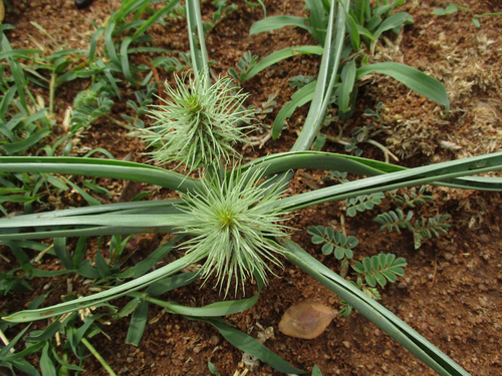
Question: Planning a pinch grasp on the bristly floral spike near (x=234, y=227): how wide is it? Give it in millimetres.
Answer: I'd say 31 mm.

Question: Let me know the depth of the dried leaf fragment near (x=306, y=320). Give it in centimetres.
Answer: Roughly 11.6 cm from the viewpoint.

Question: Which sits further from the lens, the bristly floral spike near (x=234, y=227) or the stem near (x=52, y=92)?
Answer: The stem, it's more distant.

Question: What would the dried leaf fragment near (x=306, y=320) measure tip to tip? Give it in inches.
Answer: Roughly 0.7 in at its longest.

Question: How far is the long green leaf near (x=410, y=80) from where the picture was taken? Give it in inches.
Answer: That's 5.1 in.

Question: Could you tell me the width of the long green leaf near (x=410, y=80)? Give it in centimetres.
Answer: Around 0.7 cm across.

